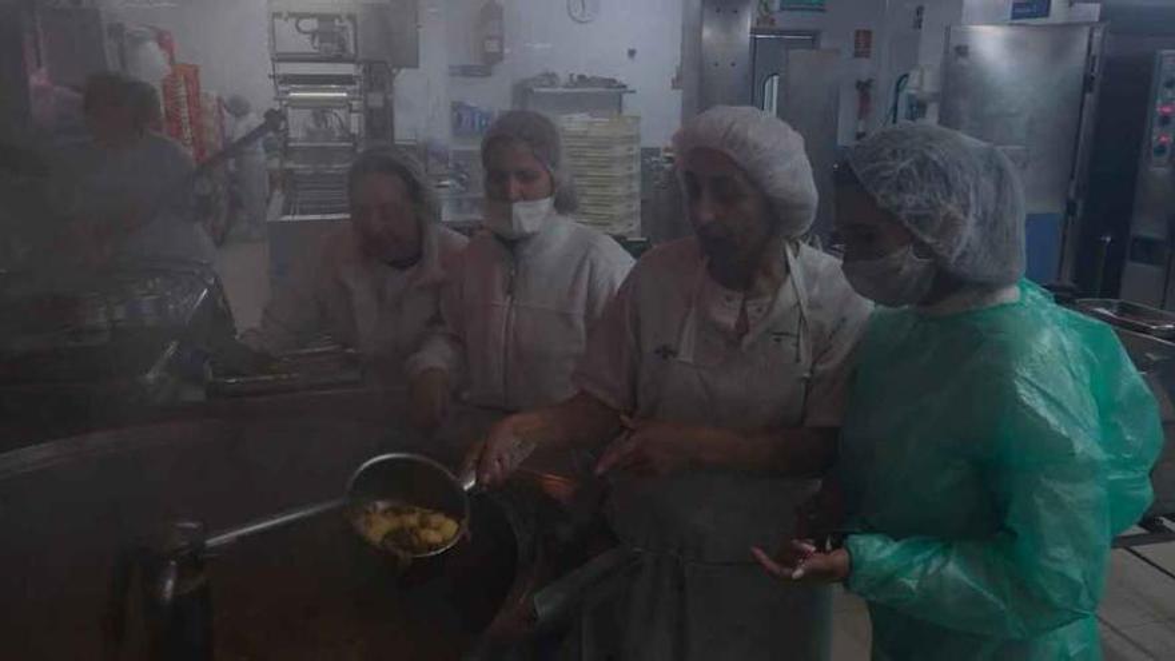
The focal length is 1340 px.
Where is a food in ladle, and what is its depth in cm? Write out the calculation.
Location: (405, 528)
Opposite edges: (353, 520), (455, 534)
Size in the image = √((455 − 353)² + (534 − 520)²) = 103 px
Actual size ≈ 18.3 cm
Depth = focal length × actual size / size in the image = 1340 × 18.3 / 103 = 238.1 cm
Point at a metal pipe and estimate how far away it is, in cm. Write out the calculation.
Location: (271, 522)
Opposite edges: (204, 544), (346, 500)
Size in the image = √((346 − 204)² + (544 − 500)²) = 149 px
Actual size ≈ 23.5 cm
Depth = focal length × actual size / size in the image = 1340 × 23.5 / 149 = 211.3 cm
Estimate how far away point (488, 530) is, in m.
2.573
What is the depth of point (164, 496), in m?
2.826
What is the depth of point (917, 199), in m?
2.193
